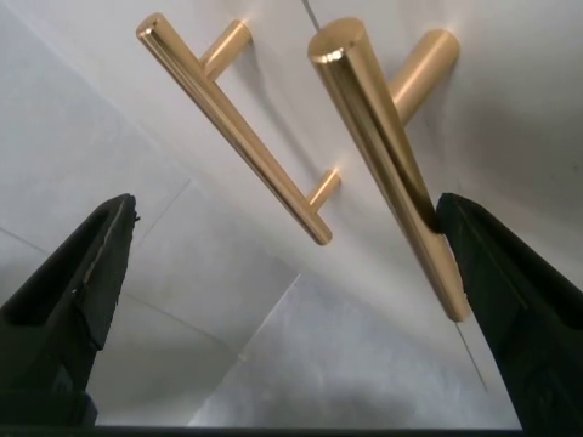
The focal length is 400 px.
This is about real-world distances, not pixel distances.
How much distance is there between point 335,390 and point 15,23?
702mm

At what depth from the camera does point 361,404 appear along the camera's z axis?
2.271ft

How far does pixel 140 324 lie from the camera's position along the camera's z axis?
0.65m

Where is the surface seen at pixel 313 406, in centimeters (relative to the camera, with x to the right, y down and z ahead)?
(4.0, 34.2, 72.8)

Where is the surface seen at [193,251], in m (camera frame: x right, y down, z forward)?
(-0.165, 0.056, 0.661)

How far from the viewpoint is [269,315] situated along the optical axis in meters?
0.83

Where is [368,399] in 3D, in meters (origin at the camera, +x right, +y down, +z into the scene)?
(0.131, 0.311, 0.690)

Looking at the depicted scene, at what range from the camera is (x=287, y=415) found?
0.74m

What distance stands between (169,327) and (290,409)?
0.28m

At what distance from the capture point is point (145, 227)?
578mm

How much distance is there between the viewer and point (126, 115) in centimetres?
45.2

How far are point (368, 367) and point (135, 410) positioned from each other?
43.5 cm

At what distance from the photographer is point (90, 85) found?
41.8cm

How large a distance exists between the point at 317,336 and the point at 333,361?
2.24 inches

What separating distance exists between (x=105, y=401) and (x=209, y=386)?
21.5 cm

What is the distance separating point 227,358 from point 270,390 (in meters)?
0.11

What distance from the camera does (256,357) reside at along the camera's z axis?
2.713 feet

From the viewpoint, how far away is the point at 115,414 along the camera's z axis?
2.257 feet
